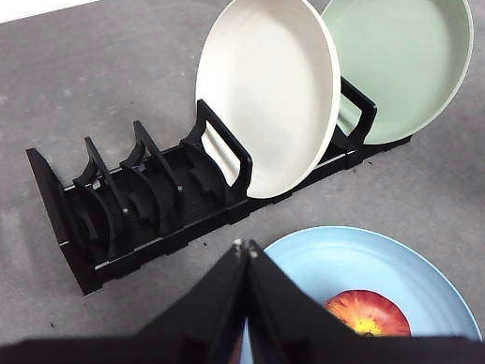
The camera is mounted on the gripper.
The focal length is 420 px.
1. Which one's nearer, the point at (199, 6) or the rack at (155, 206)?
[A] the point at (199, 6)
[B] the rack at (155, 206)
[B]
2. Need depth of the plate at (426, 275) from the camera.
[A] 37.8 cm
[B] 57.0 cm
[A]
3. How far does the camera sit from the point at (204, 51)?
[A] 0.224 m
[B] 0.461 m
[B]
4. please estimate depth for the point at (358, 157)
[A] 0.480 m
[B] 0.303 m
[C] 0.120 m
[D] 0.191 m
[A]
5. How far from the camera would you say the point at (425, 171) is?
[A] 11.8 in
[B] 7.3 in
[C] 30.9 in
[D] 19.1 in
[D]
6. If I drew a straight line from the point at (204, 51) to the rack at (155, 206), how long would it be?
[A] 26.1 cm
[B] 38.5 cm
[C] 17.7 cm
[C]
